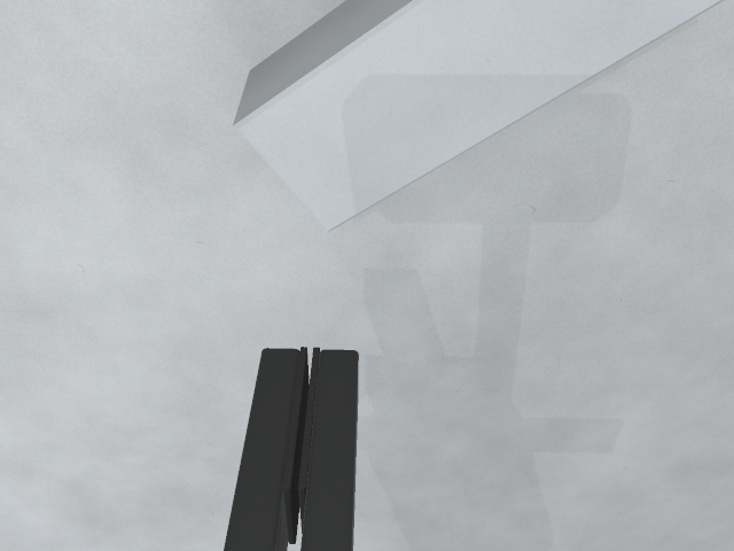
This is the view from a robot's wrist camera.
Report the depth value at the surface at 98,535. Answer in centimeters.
33.9
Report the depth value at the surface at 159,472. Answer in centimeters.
30.6
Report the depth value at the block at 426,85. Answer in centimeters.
15.4
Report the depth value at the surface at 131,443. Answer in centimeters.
29.3
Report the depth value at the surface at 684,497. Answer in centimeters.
32.5
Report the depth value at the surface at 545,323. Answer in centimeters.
25.1
